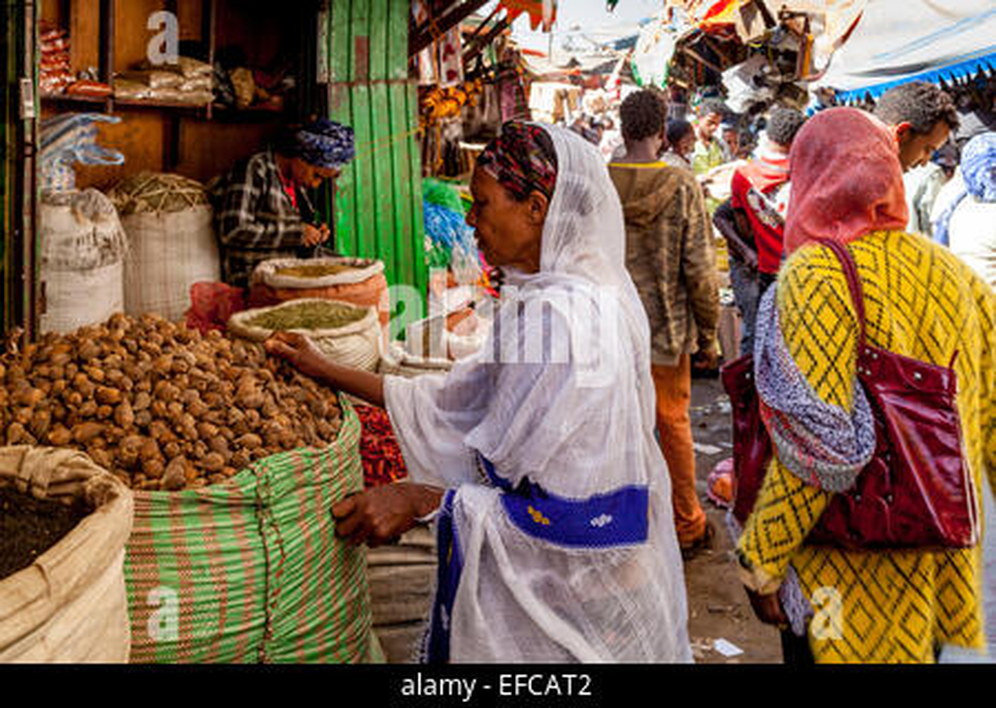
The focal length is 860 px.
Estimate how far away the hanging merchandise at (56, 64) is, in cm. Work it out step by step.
Edge pixels: (52, 24), (53, 95)
Physical size ≈ 30.8 cm
Size in the image = √((53 - 52)² + (95 - 24)²) = 71 px
Distance from the camera = focal length · physical size / size in the image = 860 · 30.8 / 71 = 373.1 cm
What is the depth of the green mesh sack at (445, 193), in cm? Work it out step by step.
Edge pixels: (421, 185), (470, 202)
Physical size ≈ 35.8 cm
Size in the image = √((470 - 421)² + (202 - 185)²) = 52 px
Distance from the camera = focal length · physical size / size in the image = 860 · 35.8 / 52 = 592.1 cm
